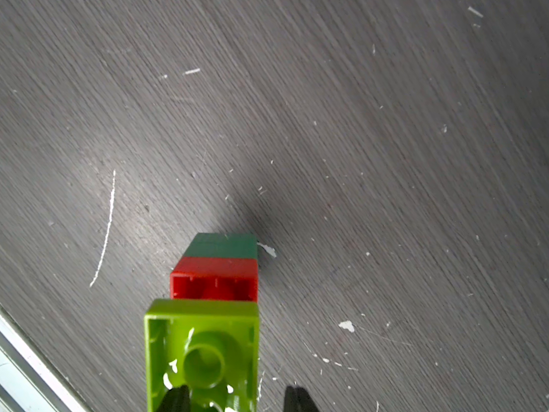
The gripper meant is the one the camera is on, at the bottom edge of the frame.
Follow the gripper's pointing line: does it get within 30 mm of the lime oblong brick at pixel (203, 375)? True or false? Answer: True.
